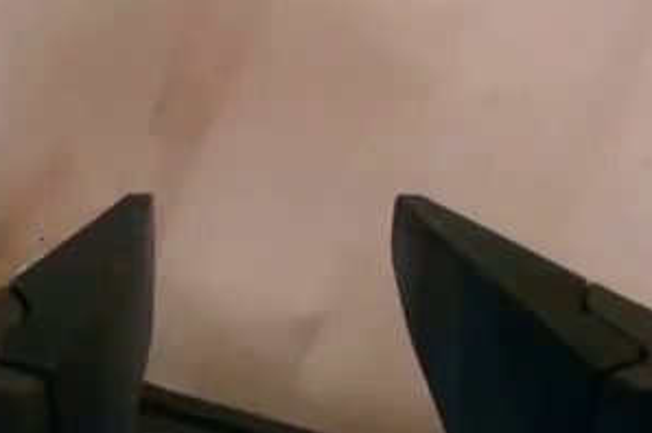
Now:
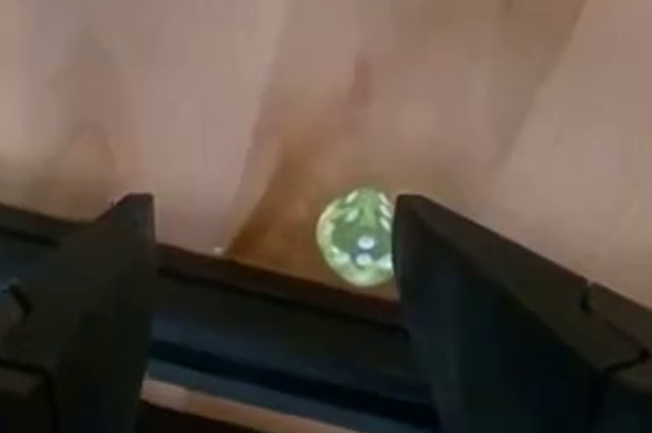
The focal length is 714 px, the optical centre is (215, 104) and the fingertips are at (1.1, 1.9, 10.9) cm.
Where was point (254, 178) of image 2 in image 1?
out of view
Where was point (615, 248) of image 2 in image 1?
[248, 312]
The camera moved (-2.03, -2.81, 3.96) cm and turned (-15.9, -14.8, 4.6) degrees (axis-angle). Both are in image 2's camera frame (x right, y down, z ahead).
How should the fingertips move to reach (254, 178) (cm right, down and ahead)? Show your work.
Same point in image 1: out of view, so can't triangulate
Depth by eye ≈ 14.3 cm
Right of the camera = (x - centre x) * depth / focal length = (254 - 215) * 14.3 / 714 = 0.8 cm
Down from the camera = (y - centre y) * depth / focal length = (178 - 104) * 14.3 / 714 = 1.5 cm
Offset = (right, down, depth) - fingertips = (0.8, 1.5, 14.3) - (1.1, 1.9, 10.9) = (-0.3, -0.4, 3.4) cm
Between the fingers? no
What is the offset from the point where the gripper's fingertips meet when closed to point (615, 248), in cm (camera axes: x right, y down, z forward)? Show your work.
Same point in image 1: (248, 312)
Lens distortion: small
Without the rotation = (248, 312) rotated by (15.9, 14.8, -4.6) degrees = (444, 101)
Disparity in x = 444 - 615 = -171 px
Pixels from centre = 444 - 215 = 229 px
Depth = (focal length * move right - pixels from centre * move ahead) / disparity = (714 * (-2.03) - 229 * 3.96) / (-171) = (-1449.42 - 906.84) / (-171) = -2356.26 / (-171) = 13.8 cm
Right of the camera = (x - centre x) * depth / focal length = (615 - 215) * 13.8 / 714 = 7.7 cm
Down from the camera = (y - centre y) * depth / focal length = (248 - 104) * 13.8 / 714 = 2.8 cm
Offset = (right, down, depth) - fingertips = (7.7, 2.8, 13.8) - (1.1, 1.9, 10.9) = (6.6, 0.9, 2.9) cm
Between the fingers? no
